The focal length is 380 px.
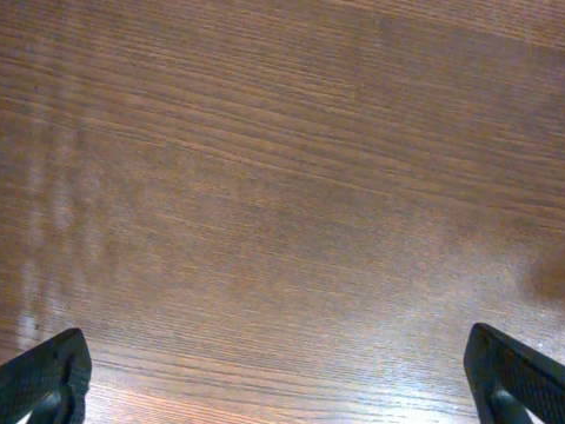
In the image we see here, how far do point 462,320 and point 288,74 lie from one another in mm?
199

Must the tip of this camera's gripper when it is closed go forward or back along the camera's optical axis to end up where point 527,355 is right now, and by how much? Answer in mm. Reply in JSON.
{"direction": "back", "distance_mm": 18}

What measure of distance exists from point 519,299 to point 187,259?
0.225m

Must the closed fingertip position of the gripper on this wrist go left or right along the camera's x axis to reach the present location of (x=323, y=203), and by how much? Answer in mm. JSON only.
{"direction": "right", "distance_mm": 28}

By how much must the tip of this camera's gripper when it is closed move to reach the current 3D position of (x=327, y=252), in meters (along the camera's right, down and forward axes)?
(0.031, -0.007, 0.159)

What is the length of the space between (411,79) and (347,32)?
0.159ft

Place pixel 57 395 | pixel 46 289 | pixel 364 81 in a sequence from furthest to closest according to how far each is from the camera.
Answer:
1. pixel 46 289
2. pixel 364 81
3. pixel 57 395

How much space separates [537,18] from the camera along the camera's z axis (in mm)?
227

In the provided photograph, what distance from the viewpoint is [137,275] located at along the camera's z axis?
0.855ft

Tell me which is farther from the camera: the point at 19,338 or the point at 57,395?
the point at 19,338

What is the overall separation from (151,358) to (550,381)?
0.844 ft

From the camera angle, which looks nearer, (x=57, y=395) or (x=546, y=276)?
(x=57, y=395)

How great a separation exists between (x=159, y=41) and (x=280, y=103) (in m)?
0.084

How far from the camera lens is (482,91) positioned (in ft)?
0.771

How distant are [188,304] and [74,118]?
144 mm

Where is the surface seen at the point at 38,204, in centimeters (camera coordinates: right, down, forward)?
(-16.5, -0.5, 25.5)

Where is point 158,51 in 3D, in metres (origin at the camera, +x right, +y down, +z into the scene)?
(-0.078, -0.101, 0.238)

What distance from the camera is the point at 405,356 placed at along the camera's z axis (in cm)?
26.4

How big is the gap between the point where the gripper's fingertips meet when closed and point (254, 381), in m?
0.196

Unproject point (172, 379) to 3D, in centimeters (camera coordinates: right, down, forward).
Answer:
(-7.9, 12.0, 27.2)

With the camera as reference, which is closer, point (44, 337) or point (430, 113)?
point (430, 113)

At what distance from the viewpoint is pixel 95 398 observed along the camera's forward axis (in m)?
0.276

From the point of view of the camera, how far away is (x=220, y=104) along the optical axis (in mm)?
242

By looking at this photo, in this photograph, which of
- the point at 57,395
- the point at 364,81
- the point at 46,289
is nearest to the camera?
the point at 57,395

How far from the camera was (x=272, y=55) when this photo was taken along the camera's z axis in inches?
9.29

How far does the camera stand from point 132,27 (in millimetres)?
236

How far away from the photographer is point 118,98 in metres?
0.243
